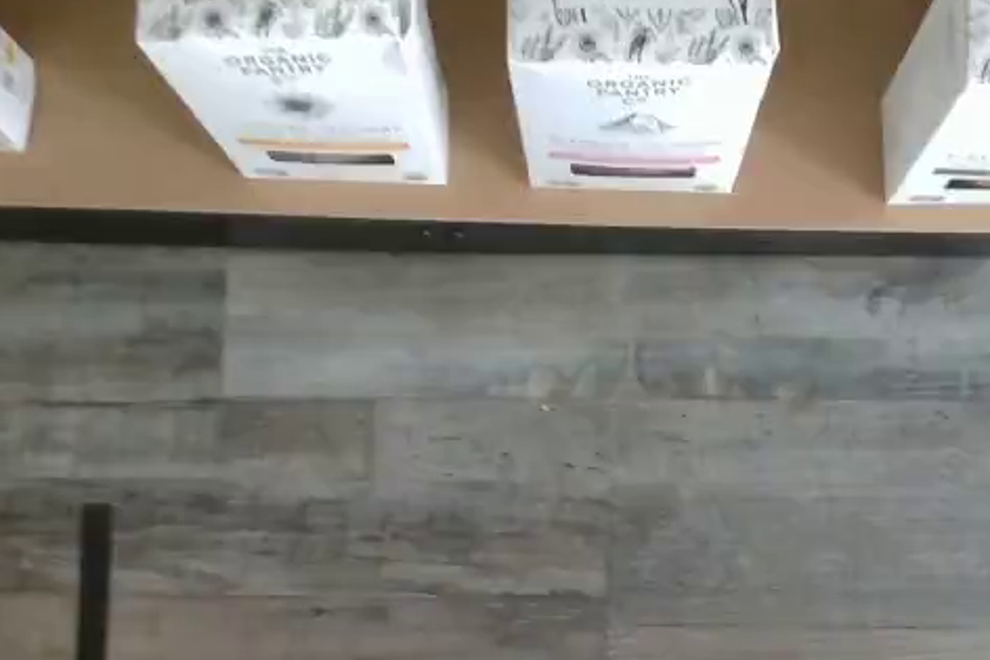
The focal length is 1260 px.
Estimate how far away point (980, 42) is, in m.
0.568
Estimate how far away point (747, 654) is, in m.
0.775
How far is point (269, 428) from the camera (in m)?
0.801
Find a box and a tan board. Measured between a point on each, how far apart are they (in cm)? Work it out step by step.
Box: at (642, 34), depth ≈ 57.0 cm
Tan board: at (116, 143), depth ≈ 75.6 cm
Gap in the image plane ≈ 30.5 cm
Depth gap = 75.6 − 57.0 = 18.6 cm
Total distance = √(gap in the image plane² + depth gap²) = √(30.5² + 18.6²) = 35.7 cm
